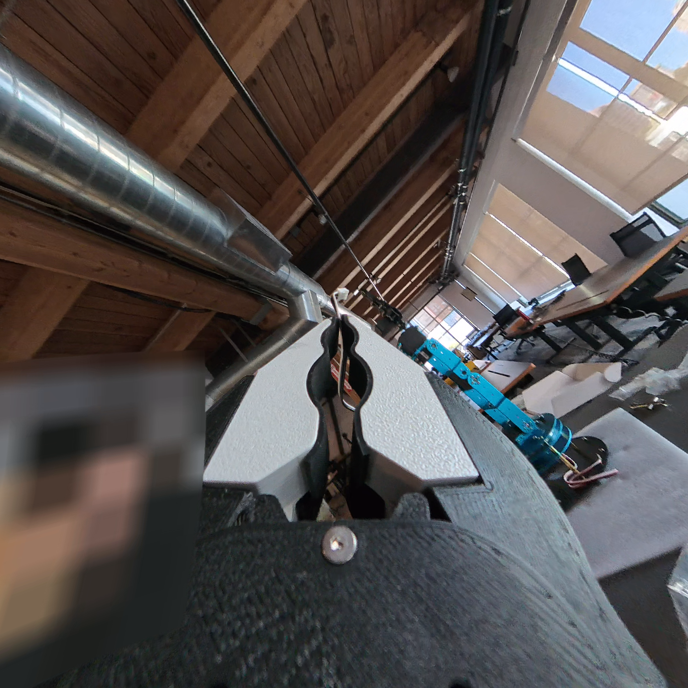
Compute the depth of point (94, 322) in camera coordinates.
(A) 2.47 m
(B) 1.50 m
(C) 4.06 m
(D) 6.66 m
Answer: A
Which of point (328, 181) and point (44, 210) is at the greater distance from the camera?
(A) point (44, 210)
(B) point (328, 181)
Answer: B
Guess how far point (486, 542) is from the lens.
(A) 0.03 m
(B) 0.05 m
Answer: B
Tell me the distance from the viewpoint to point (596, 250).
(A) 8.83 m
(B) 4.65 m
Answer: B
